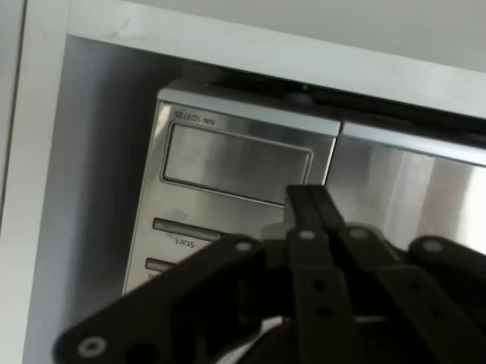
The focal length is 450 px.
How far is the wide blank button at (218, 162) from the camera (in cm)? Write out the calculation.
Real size ≈ 6.5 cm
Endpoints: (168, 152), (304, 179)
Apparent size = √((304 - 168)² + (179 - 152)²) = 139 px
Distance from the camera = focal length × real size / apparent size = 450 × 6.5 / 139 = 21.0 cm
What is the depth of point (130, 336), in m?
0.087
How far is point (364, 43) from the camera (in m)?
0.539
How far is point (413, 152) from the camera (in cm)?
20.6
